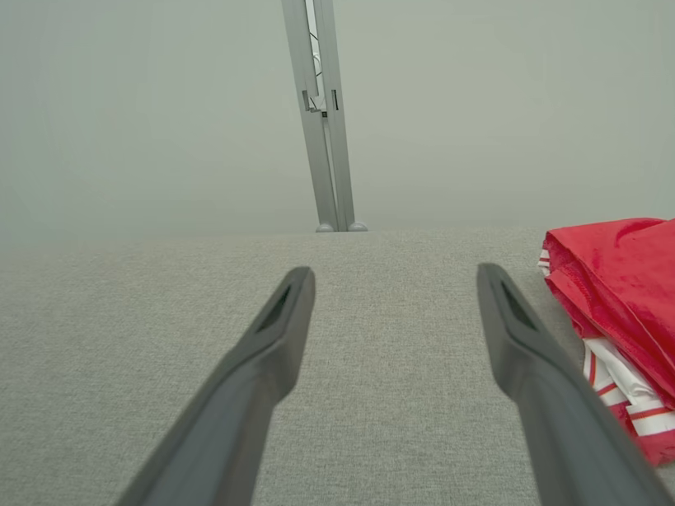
Operator: What's the distance to pixel x=577, y=36 from the camera position?
Robot: about 23.4 inches
Operator: If you measured from the camera, how much farther would pixel x=475, y=203 be than pixel x=560, y=37?
Robot: about 6.5 inches
Operator: How far are pixel x=560, y=37 and pixel x=577, y=36 from each other?
Robot: about 1.0 inches
Operator: Tell me the distance from the camera to pixel x=484, y=235.
Robot: about 18.8 inches
